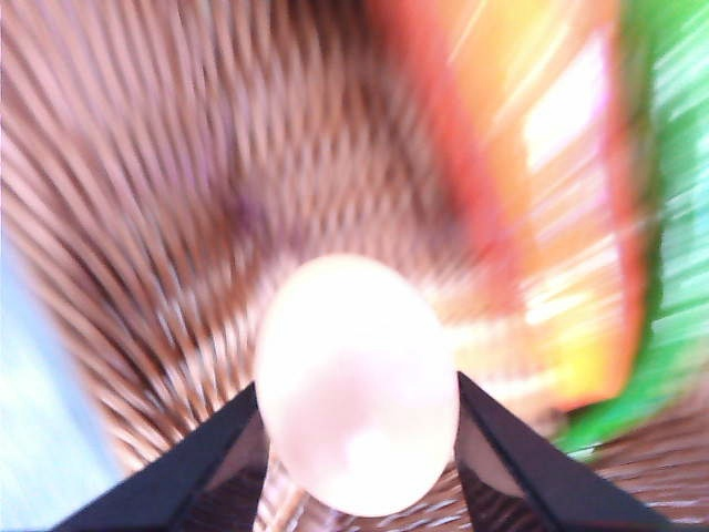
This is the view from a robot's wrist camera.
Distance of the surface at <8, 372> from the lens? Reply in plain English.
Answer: The range from the camera to the surface at <8, 372> is 14.2 centimetres.
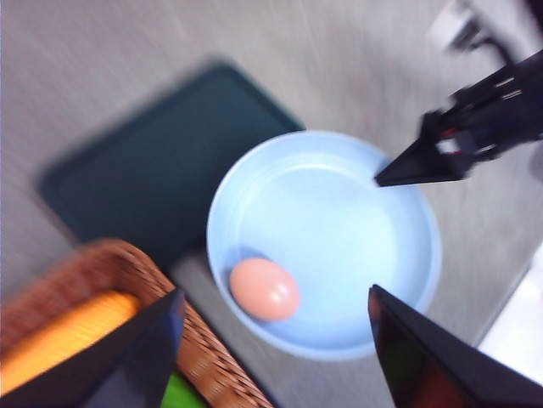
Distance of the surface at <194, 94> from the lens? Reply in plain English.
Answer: The range from the camera to the surface at <194, 94> is 47.0 centimetres.
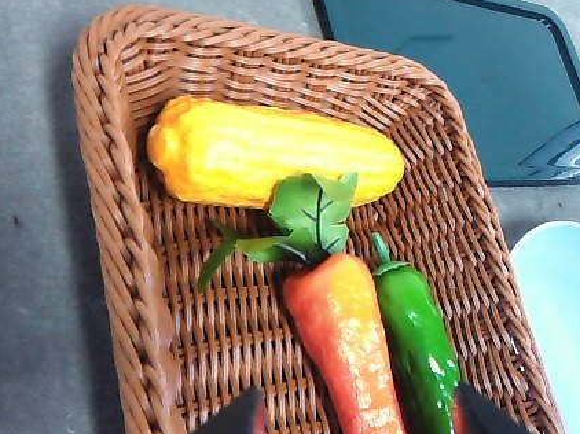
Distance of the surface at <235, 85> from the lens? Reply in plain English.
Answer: The range from the camera to the surface at <235, 85> is 29.8 centimetres.
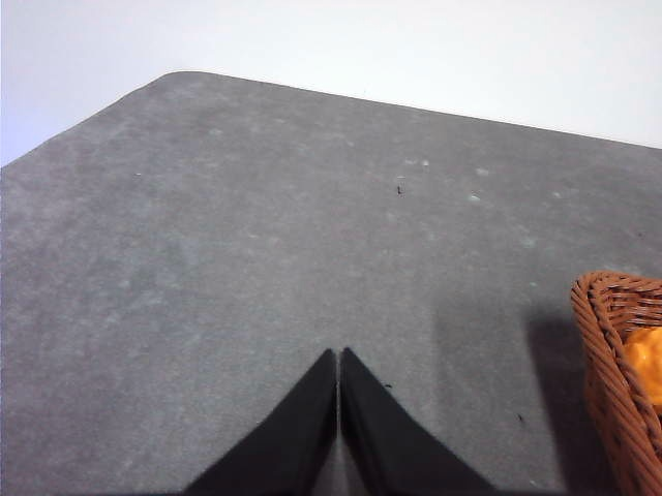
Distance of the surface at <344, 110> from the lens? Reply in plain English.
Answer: The range from the camera to the surface at <344, 110> is 68.4 centimetres.
